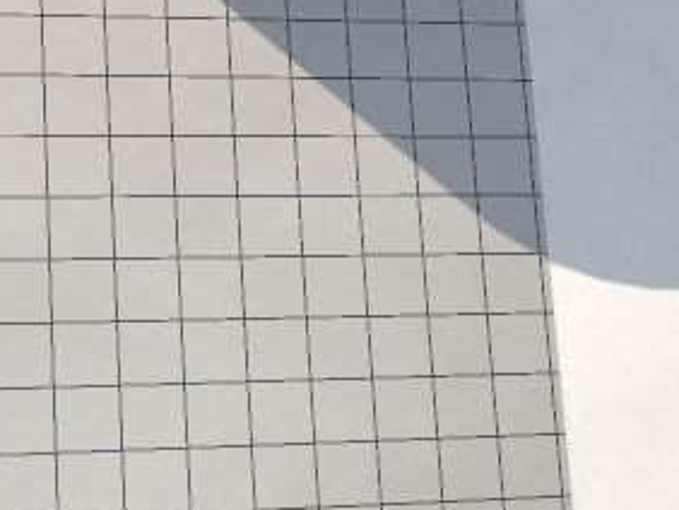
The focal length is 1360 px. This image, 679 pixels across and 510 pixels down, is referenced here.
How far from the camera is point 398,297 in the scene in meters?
0.20

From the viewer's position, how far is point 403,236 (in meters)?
0.20

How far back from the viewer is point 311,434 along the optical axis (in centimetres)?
18.9

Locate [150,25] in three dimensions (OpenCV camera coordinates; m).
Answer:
(-0.027, -0.033, 0.198)

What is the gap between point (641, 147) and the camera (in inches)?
8.37

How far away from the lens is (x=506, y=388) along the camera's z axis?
0.20 metres

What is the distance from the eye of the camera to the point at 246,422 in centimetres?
18.8

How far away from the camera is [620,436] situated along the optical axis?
0.20 m

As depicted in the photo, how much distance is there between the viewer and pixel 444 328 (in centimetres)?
19.8

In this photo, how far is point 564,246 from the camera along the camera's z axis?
0.675ft
